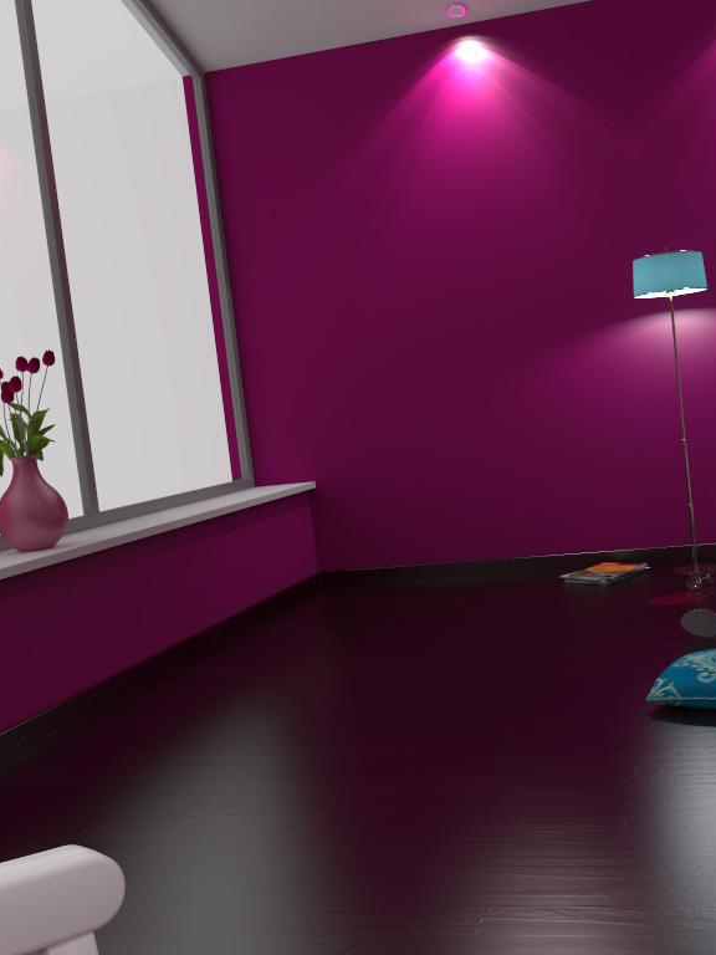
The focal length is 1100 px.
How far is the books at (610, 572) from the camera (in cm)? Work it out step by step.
Edges: (561, 576), (649, 568)
Real span ≈ 38.1 cm
Span in the image = √((649 − 561)² + (576 − 568)²) = 88 px
Distance = focal length × real span / span in the image = 1100 × 38.1 / 88 = 476.2 cm
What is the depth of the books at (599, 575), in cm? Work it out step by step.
Edges: (560, 576), (650, 569)
Real span ≈ 38.7 cm
Span in the image = √((650 − 560)² + (576 − 569)²) = 90 px
Distance = focal length × real span / span in the image = 1100 × 38.7 / 90 = 473.0 cm
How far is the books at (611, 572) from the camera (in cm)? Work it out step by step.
Edges: (560, 576), (647, 570)
Real span ≈ 37.4 cm
Span in the image = √((647 − 560)² + (576 − 570)²) = 87 px
Distance = focal length × real span / span in the image = 1100 × 37.4 / 87 = 472.9 cm
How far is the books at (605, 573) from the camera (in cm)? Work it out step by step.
Edges: (561, 577), (649, 568)
Real span ≈ 38.4 cm
Span in the image = √((649 − 561)² + (577 − 568)²) = 88 px
Distance = focal length × real span / span in the image = 1100 × 38.4 / 88 = 480.0 cm
